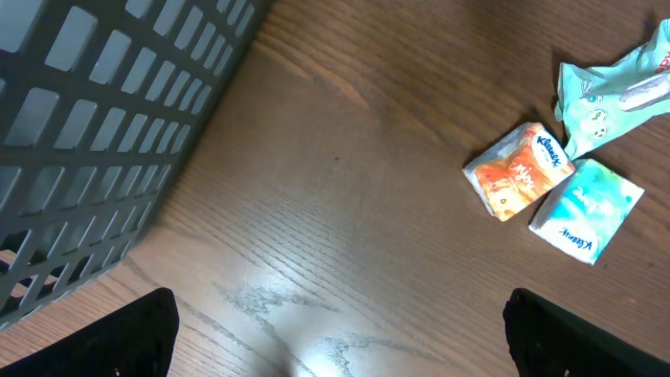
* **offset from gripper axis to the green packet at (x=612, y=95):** right: 21.5 centimeters, up: 2.3 centimeters
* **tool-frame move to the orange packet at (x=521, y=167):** right: 14.8 centimeters, down: 3.1 centimeters, forward: 18.2 centimeters
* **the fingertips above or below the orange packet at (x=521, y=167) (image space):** below
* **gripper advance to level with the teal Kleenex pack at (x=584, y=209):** 16.7 centimeters
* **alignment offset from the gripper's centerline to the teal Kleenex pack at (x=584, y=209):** right: 20.0 centimeters, down: 6.2 centimeters
